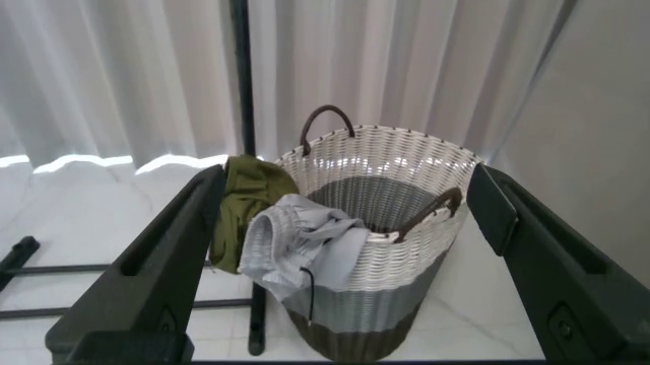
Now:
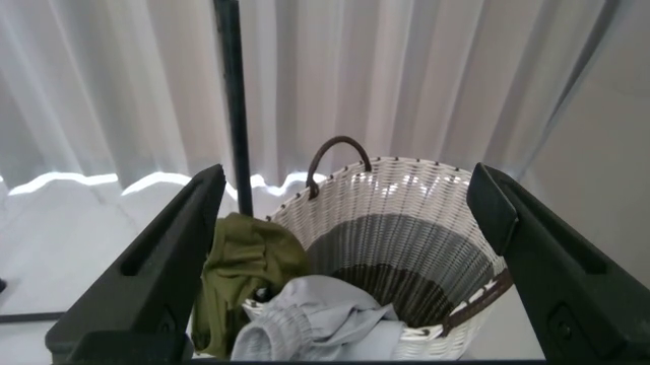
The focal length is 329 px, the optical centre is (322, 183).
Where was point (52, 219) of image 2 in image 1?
[74, 194]
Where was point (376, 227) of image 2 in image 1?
[360, 188]
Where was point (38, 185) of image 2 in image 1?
[58, 165]
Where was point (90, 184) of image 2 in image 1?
[106, 165]
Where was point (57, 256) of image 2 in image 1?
[81, 224]
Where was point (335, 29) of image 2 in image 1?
[327, 24]
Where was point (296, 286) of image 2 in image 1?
[289, 196]
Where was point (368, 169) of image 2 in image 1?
[352, 135]
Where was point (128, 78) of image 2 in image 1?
[143, 68]
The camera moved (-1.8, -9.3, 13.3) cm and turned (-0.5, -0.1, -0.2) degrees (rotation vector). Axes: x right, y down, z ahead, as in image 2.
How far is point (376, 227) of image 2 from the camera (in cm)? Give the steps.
In image 1: (360, 188)
Lens distortion: small
Corrected for the turn = (360, 188) rotated by (0.5, 0.1, 0.2) degrees = (361, 185)
Shift in y = 185 - 227 = -42 px
Pixels from centre = 185 - 183 = 2 px
Depth = (focal length * move down - pixels from centre * move ahead) / shift = (329 * (-9.3) - 2 * 13.3) / (-42) = (-3059.7 - 26.6) / (-42) = -3086.3 / (-42) = 73.5 cm
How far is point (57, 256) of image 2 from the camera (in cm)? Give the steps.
In image 1: (81, 224)
Lens distortion: small
Corrected for the turn = (81, 224) rotated by (0.5, 0.1, 0.2) degrees = (82, 220)
Shift in y = 220 - 256 = -36 px
Pixels from centre = 220 - 183 = 37 px
Depth = (focal length * move down - pixels from centre * move ahead) / shift = (329 * (-9.3) - 37 * 13.3) / (-36) = (-3059.7 - 492.1) / (-36) = -3551.8 / (-36) = 98.7 cm
